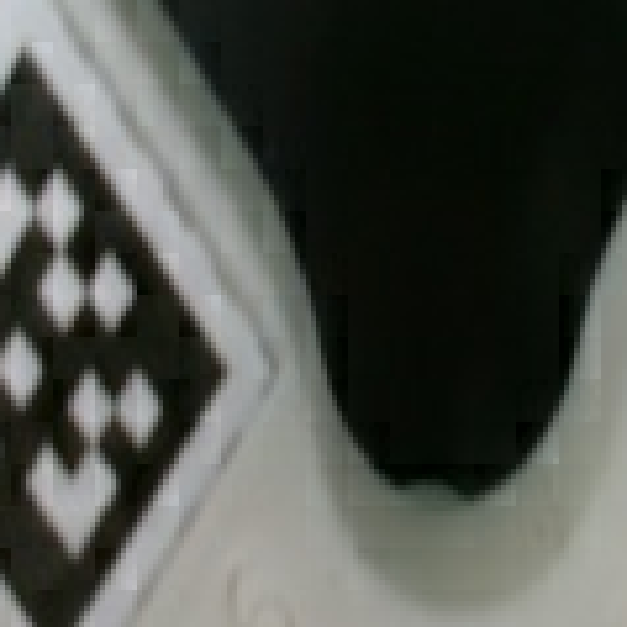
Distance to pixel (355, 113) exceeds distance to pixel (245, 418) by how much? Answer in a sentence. Taking pixel (245, 418) as the reference, pixel (355, 113) is farther away by 4cm.
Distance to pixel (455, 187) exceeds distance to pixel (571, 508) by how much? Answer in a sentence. Taking pixel (571, 508) as the reference, pixel (455, 187) is farther away by 4cm.
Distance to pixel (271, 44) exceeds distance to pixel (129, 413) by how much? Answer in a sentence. Taking pixel (129, 413) as the reference, pixel (271, 44) is farther away by 4cm.
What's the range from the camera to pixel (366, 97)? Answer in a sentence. Pixel (366, 97) appears at a camera distance of 10cm.
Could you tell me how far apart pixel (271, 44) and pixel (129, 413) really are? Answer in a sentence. Measured point to point, pixel (271, 44) and pixel (129, 413) are 4cm apart.
